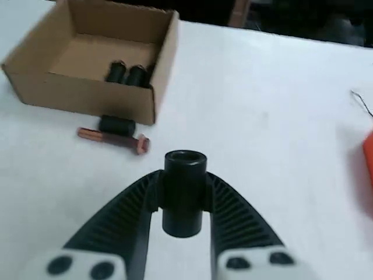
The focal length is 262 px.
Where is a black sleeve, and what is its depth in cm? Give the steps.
Position in the image: (183, 189)
Endpoints: (186, 150), (186, 237)
Size in the image = 237 - 150 = 87 px
Real size: about 4.5 cm
Distance from the camera = focal length * real size / size in the image = 262 * 4.5 / 87 = 13.6 cm
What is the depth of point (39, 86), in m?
0.269
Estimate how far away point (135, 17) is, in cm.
35.6
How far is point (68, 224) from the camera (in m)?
0.214
